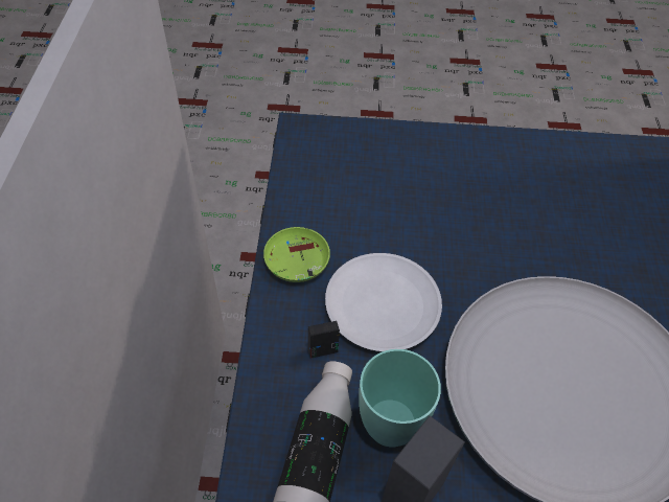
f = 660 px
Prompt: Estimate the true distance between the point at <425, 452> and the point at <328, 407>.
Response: 124 millimetres

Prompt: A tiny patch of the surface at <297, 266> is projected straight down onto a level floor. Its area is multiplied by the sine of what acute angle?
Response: 90 degrees

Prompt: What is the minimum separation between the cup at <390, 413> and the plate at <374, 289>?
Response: 47 millimetres

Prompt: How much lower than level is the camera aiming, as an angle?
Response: 53 degrees

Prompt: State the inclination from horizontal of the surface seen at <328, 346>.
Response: 90 degrees

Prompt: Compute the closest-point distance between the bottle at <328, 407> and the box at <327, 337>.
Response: 24 millimetres

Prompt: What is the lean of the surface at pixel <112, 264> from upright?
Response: 0 degrees

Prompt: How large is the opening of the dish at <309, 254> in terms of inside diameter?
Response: 76 millimetres

